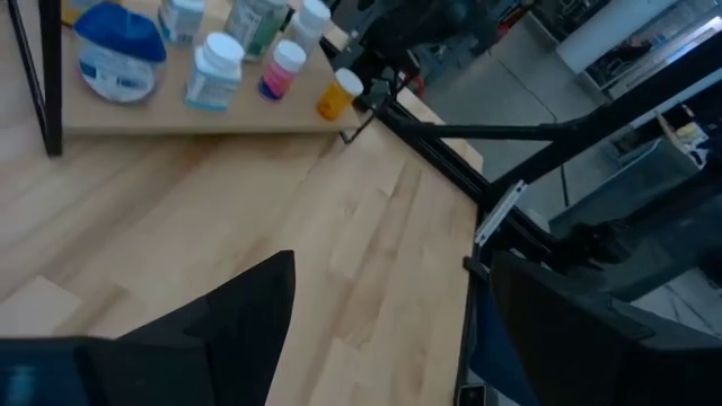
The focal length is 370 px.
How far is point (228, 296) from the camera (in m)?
0.075
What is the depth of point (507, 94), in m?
3.745
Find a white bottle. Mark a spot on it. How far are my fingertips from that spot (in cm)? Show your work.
Where the fingertips would meet: at (397, 270), depth ≈ 11.0 cm
White bottle: at (214, 82), depth ≈ 40.8 cm
Forward = object depth - fingertip depth = 40.8 - 11.0 = 29.8 cm
Right of the fingertips ≈ -17.7 cm
Down from the fingertips ≈ -15.8 cm
Straight-line distance = √(forward² + right² + down²) = √(29.8² + (-17.7)² + (-15.8)²) = 38.1 cm
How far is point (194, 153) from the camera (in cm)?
44.8
